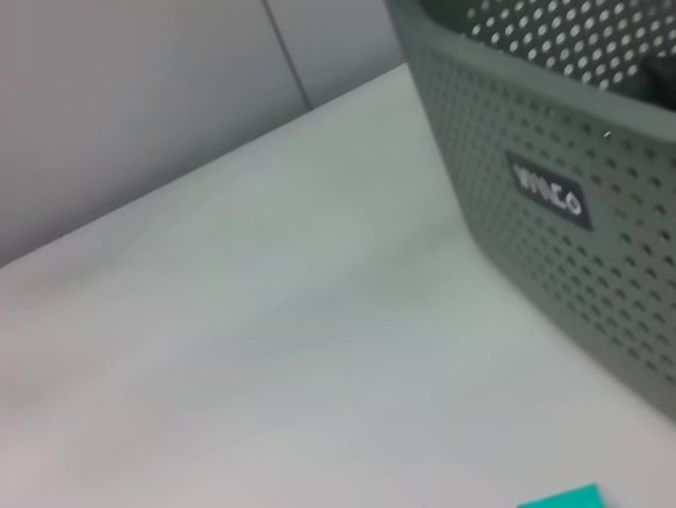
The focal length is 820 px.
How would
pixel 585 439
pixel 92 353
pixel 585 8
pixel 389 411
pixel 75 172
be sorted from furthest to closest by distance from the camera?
pixel 75 172
pixel 92 353
pixel 585 8
pixel 389 411
pixel 585 439

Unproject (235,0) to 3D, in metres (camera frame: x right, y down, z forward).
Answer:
(-0.090, -0.223, 0.726)

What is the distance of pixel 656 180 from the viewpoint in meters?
0.25

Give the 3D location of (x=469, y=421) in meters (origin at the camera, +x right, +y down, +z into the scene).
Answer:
(0.060, 0.076, 0.378)

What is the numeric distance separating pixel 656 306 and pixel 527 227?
0.08 m

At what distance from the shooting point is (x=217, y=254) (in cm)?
59.7

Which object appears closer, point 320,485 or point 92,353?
point 320,485

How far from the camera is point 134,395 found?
19.55 inches

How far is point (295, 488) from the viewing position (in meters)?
0.39

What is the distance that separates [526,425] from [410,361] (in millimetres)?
79

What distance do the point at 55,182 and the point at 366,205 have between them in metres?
0.33

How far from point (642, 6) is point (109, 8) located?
1.418ft

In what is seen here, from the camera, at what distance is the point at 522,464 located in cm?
34.8

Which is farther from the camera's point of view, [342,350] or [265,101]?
[265,101]

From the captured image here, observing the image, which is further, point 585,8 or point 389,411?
point 585,8

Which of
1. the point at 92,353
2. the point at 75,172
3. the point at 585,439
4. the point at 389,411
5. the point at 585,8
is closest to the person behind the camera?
the point at 585,439

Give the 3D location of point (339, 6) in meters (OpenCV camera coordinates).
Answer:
(0.001, -0.227, 0.754)

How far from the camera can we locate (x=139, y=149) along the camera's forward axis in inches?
29.94

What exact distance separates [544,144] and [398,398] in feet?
0.53

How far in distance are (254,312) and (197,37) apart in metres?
0.32

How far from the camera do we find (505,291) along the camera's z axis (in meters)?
0.44

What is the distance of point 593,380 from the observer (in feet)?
1.22

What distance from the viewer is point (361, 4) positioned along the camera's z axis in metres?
0.76
